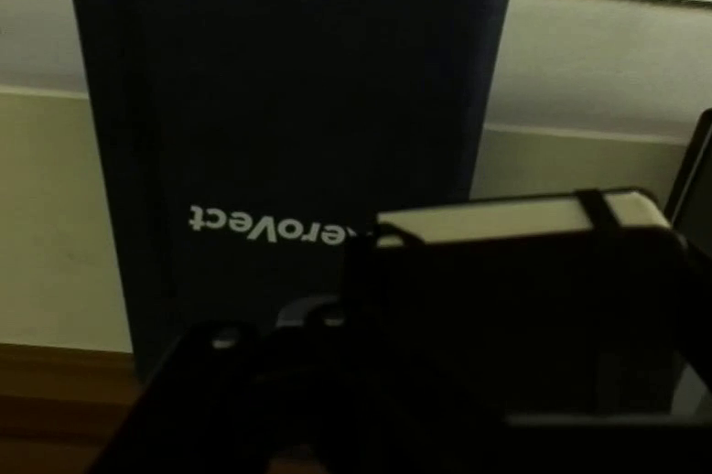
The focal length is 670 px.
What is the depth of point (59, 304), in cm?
32.0
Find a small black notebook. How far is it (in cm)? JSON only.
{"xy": [291, 52], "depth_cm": 22.7}
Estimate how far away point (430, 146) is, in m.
0.244
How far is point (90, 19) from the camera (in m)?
0.225
